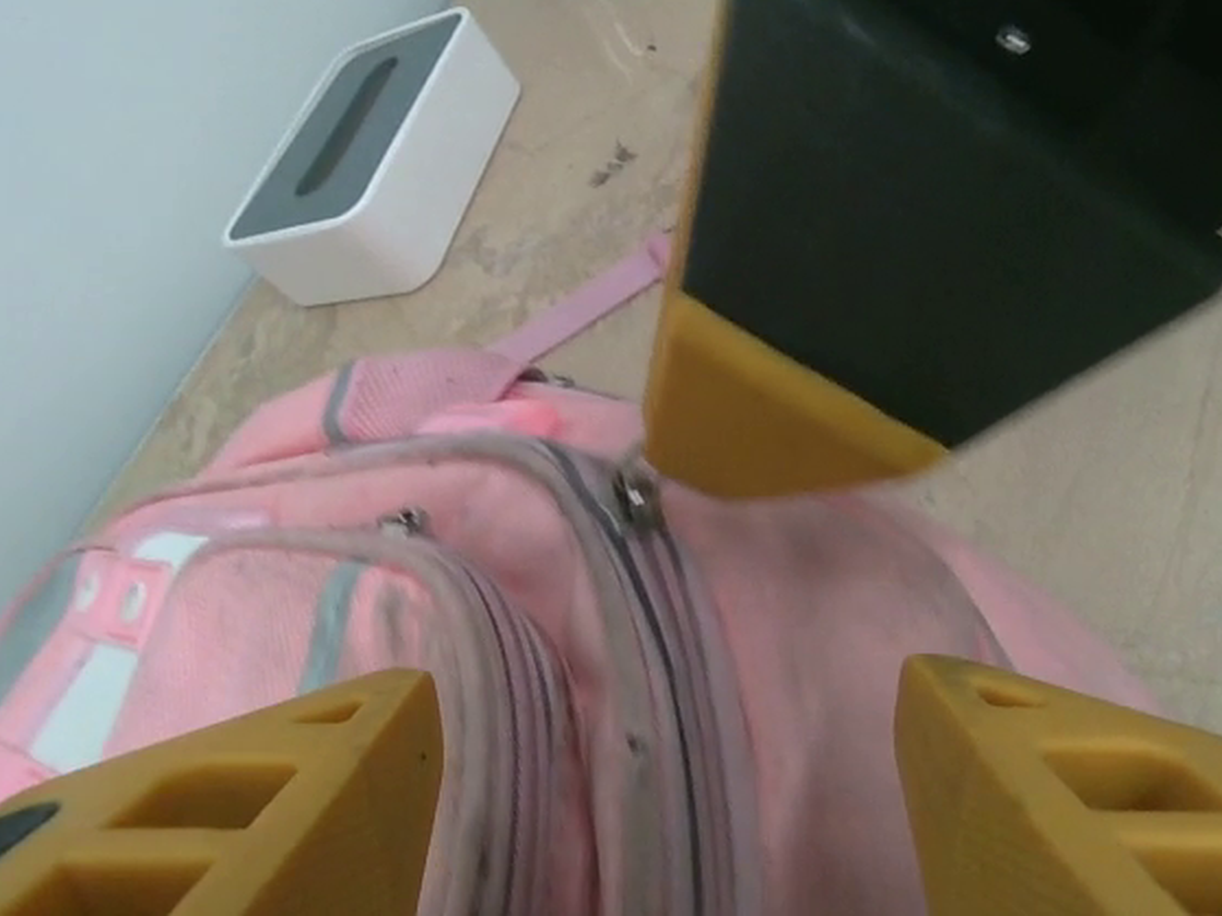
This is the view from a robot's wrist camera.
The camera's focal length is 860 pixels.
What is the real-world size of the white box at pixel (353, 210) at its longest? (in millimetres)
About 201 millimetres.
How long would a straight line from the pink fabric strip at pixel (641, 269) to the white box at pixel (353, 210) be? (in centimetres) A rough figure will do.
About 16 centimetres.
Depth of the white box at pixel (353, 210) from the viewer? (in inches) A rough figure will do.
About 17 inches.
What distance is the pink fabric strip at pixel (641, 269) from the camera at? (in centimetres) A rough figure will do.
About 41 centimetres.
